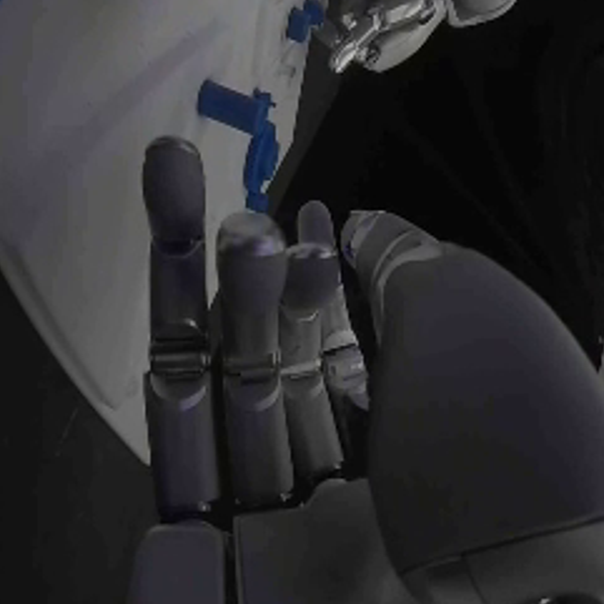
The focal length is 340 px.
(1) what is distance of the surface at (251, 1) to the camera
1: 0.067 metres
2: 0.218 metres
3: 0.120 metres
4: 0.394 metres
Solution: 2
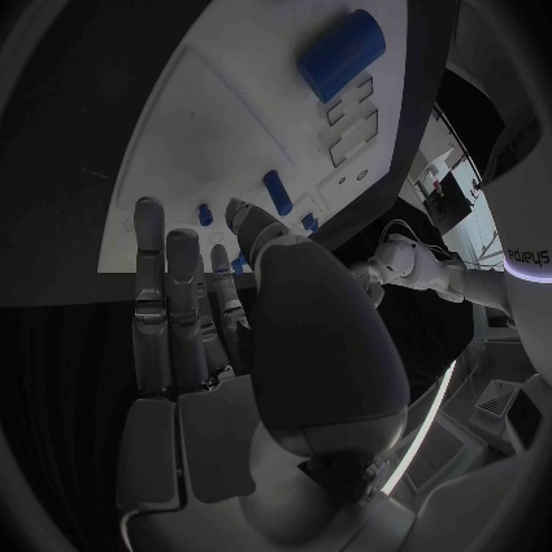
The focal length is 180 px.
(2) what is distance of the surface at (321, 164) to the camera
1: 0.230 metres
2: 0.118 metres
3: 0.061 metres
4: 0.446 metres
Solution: 1
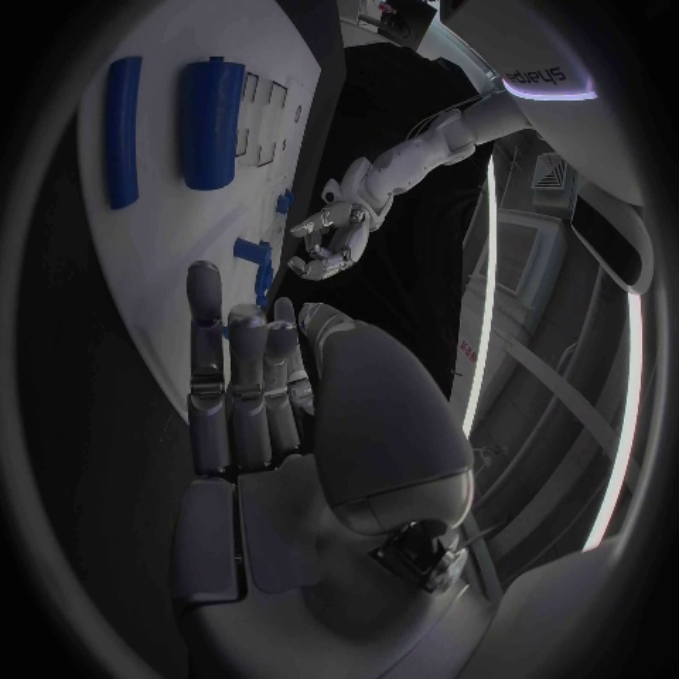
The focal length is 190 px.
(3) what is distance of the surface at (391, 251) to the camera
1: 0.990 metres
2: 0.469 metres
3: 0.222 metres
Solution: 1
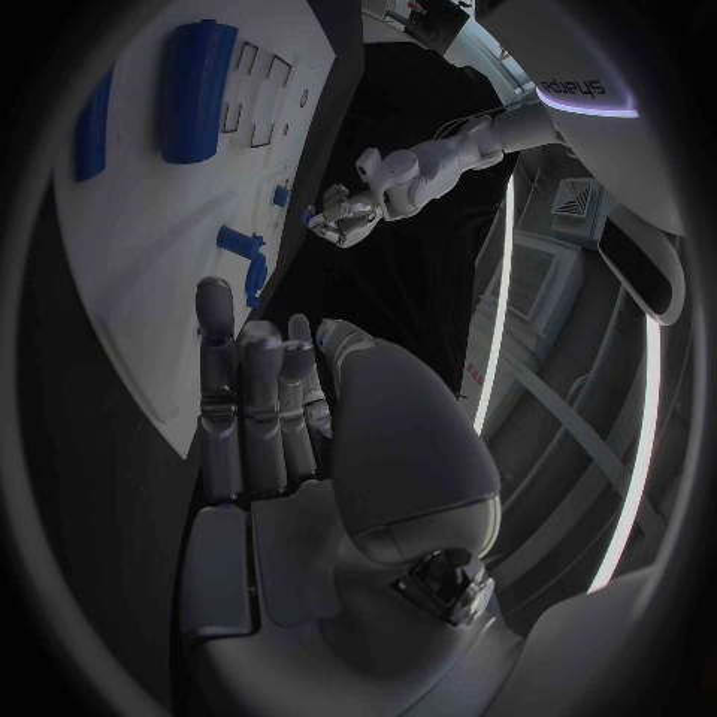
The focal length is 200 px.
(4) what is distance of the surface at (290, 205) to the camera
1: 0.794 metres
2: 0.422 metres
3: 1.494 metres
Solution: 2
